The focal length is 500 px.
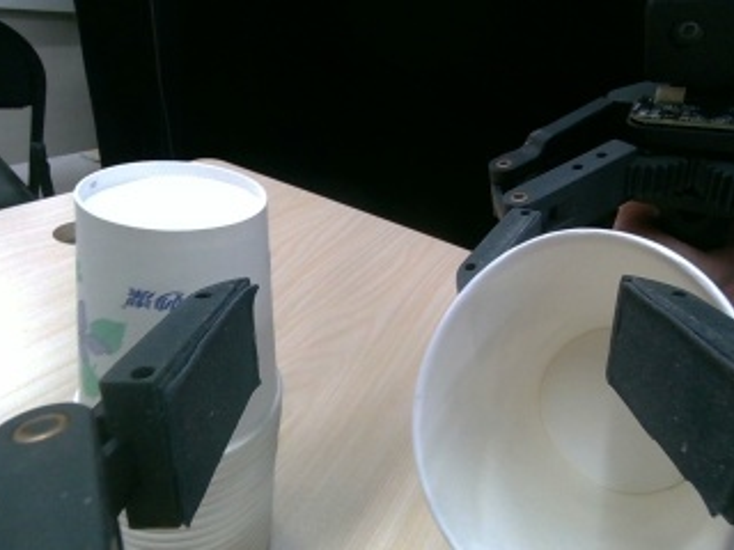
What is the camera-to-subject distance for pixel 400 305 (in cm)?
45.1

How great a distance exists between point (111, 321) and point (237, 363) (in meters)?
0.074

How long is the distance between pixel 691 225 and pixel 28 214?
54.5cm

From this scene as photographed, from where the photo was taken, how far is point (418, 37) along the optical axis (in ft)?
2.942

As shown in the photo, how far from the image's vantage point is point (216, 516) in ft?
0.612

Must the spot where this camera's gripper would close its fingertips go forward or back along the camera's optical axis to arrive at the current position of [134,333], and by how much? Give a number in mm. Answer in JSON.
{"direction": "forward", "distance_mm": 31}

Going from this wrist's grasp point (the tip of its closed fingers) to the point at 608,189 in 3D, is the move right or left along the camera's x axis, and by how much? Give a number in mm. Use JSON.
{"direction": "right", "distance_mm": 66}

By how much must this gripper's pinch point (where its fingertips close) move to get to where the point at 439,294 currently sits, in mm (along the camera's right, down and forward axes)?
(56, 11, 366)

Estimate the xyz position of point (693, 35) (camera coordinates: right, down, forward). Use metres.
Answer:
(0.115, -0.085, 0.170)

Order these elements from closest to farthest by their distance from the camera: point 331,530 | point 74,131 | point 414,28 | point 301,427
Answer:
point 331,530, point 301,427, point 414,28, point 74,131

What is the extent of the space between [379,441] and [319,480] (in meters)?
0.047

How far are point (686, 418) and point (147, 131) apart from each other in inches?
59.21

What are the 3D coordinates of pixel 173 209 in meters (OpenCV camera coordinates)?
(-0.056, -0.019, 0.146)

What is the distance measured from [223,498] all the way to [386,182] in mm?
903

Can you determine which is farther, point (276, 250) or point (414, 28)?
point (414, 28)

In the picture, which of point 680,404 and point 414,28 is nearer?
point 680,404

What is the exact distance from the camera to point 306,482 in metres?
0.282

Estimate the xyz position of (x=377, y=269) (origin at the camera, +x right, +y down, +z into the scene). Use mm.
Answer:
(11, -6, 502)

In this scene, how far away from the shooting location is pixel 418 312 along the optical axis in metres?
0.446

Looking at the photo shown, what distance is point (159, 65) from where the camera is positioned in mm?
1275

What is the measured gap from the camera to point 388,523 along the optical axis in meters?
0.268

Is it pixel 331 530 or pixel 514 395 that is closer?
pixel 514 395

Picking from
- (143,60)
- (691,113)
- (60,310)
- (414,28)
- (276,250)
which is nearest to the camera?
(691,113)

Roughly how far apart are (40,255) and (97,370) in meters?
0.345

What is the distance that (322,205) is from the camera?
24.31 inches

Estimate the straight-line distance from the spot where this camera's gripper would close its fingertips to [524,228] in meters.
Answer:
0.044

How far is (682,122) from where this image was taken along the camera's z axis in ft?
0.533
